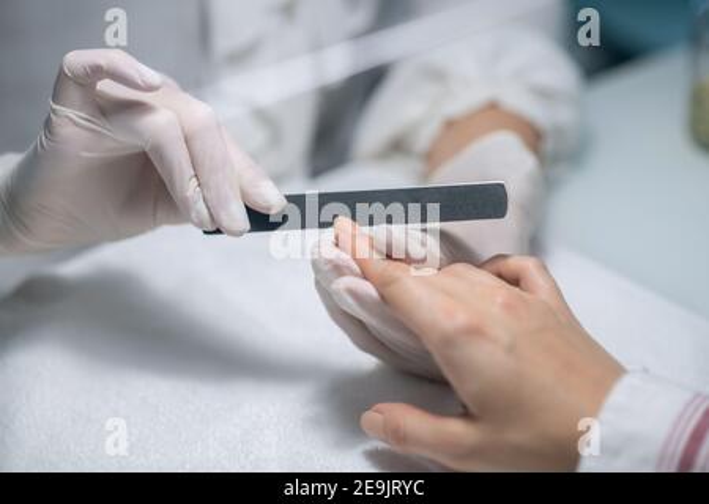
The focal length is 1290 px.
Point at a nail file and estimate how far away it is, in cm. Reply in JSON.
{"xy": [385, 207], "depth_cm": 69.2}
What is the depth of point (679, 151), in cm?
95.6
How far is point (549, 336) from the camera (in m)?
0.64
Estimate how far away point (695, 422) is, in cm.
61.0
